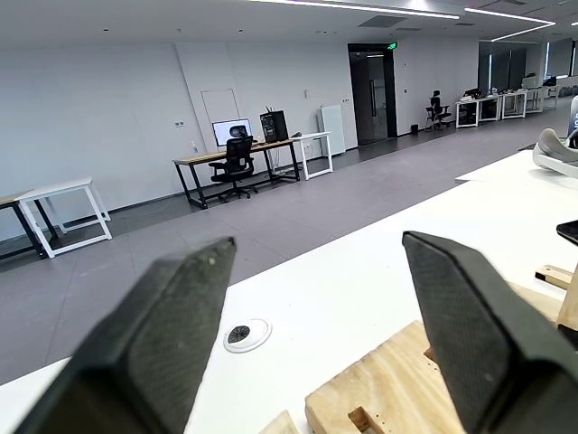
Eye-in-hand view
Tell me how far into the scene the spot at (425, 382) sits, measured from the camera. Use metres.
It's about 0.222 metres away.
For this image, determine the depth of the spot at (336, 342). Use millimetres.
Roughly 320 millimetres.
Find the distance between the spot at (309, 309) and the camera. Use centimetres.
The depth is 37.6 centimetres.
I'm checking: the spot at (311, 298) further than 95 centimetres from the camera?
No
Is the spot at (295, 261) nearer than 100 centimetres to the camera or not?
Yes
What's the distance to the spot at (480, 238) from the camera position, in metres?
Roughly 0.478 metres.
